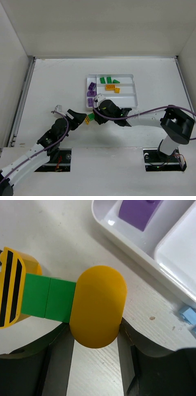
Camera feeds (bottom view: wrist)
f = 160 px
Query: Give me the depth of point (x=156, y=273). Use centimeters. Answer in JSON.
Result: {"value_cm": 14.8}
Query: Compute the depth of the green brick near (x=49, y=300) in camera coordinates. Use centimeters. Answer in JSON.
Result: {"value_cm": 12.0}
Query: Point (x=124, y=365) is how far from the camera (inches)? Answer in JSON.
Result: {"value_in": 3.9}
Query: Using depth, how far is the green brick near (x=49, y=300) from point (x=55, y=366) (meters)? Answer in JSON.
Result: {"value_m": 0.051}
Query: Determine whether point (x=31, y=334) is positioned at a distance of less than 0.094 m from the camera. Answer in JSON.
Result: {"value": false}
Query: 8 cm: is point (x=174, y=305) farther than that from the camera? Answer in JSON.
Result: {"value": true}
